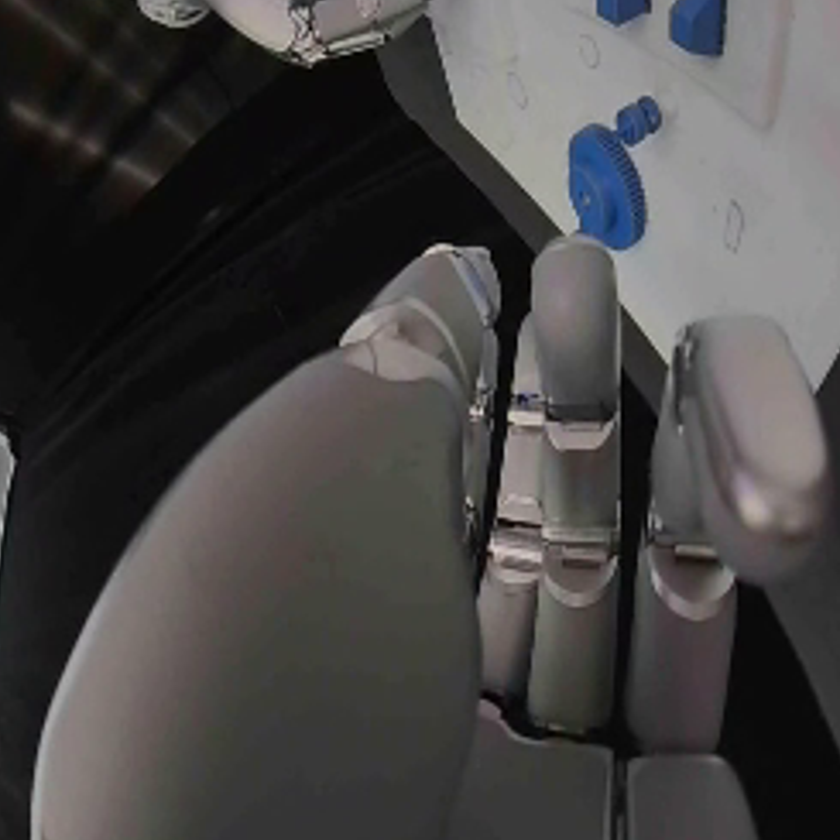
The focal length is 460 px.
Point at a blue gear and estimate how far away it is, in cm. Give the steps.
Position in the image: (605, 186)
Edges: (584, 127), (623, 244)
Size in the image = √((623 − 584)² + (244 − 127)²) = 123 px
Real size ≈ 5.4 cm
Distance from the camera = focal length × real size / size in the image = 460 × 5.4 / 123 = 20.2 cm
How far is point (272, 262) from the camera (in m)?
1.098
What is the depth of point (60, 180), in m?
0.916
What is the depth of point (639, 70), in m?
0.156
